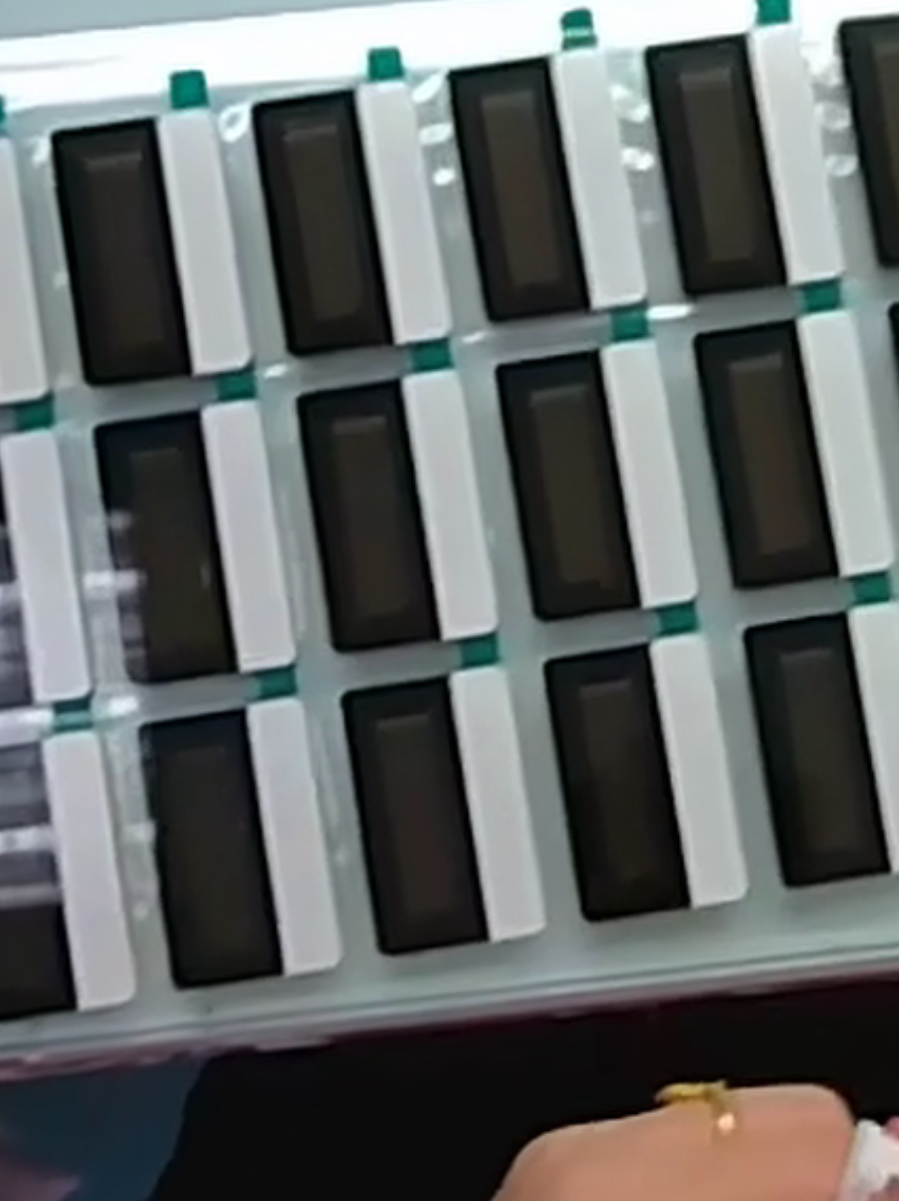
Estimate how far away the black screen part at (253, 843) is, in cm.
33.7
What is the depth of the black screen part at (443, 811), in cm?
33.9
